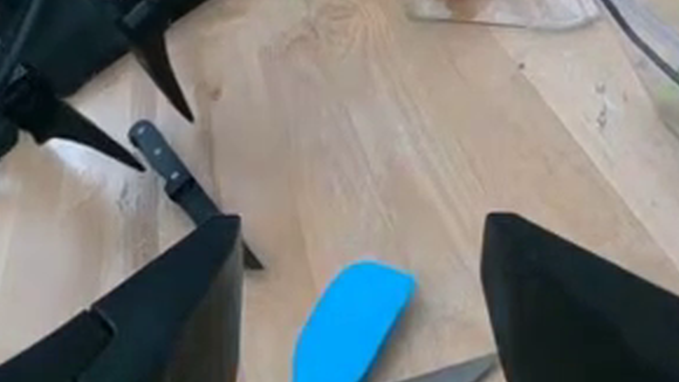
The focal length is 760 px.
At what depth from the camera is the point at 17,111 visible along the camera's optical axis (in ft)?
1.44

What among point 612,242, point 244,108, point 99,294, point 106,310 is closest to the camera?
point 106,310

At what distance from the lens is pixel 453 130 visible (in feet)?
1.29

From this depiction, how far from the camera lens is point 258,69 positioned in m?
0.53

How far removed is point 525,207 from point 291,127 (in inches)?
6.93

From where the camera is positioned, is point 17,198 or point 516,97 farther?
point 17,198

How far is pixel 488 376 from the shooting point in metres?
0.30

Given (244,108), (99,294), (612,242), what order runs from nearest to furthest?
(612,242), (99,294), (244,108)

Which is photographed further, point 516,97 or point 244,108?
point 244,108

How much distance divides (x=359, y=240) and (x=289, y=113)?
0.13 metres

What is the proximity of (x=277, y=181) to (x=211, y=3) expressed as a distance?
0.890 feet

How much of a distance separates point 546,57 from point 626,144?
0.08 metres

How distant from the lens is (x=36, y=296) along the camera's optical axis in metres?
0.50

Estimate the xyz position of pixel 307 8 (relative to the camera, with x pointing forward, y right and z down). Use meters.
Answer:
(0.553, -0.024, -0.137)

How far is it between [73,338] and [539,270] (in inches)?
2.01

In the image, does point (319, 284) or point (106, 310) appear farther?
point (319, 284)

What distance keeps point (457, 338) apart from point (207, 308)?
0.820 ft

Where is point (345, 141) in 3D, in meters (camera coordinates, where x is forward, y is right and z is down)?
(0.432, 0.003, -0.029)

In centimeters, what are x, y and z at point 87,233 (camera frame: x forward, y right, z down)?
(51.4, -17.5, 2.9)

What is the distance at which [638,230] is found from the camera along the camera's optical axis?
30.5 centimetres

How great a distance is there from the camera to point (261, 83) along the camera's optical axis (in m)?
0.52

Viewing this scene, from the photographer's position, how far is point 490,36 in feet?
1.39

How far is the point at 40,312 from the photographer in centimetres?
48.2
